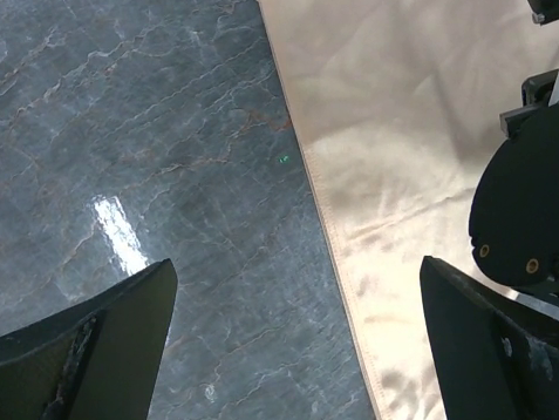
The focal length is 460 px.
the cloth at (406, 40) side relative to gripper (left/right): right
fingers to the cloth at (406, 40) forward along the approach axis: 22.6 centimetres
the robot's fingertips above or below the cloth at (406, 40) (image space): below
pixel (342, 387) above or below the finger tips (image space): below
